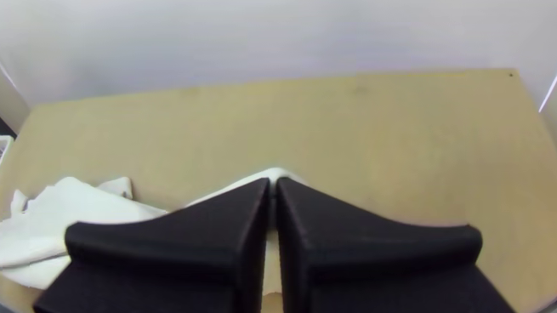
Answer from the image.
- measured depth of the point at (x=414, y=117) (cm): 39
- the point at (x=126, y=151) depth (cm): 47
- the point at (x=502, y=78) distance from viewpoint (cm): 39
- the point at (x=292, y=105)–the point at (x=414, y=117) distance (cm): 19
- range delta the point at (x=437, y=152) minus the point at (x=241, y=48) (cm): -23
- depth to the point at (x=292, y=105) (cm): 45
